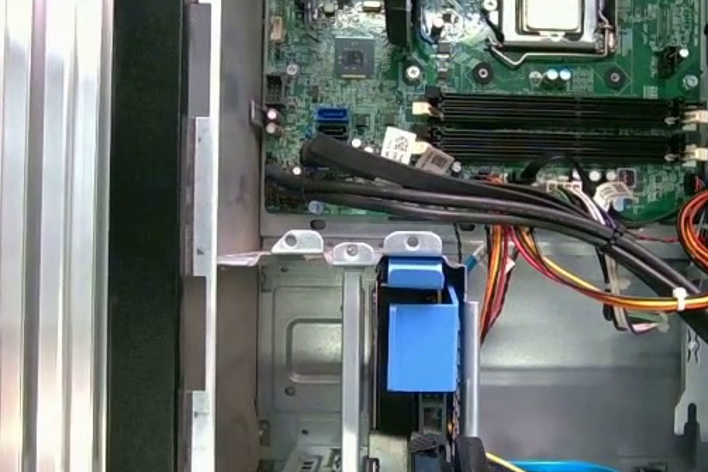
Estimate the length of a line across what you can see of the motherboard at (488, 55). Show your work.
Actual size ≈ 24.9 cm
Edges: (265, 55), (701, 55)
Apparent size = 701 − 265 = 436 px
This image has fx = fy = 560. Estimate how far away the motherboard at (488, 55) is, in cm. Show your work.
Distance = focal length × actual size ÷ apparent size = 560 × 24.9 ÷ 436 = 32.0 cm
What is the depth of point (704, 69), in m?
0.329
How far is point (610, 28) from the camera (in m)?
0.312
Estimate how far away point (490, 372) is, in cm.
32.8
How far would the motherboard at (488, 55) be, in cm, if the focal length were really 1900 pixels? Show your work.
Distance = focal length × actual size ÷ apparent size = 1900 × 24.9 ÷ 436 = 108.5 cm
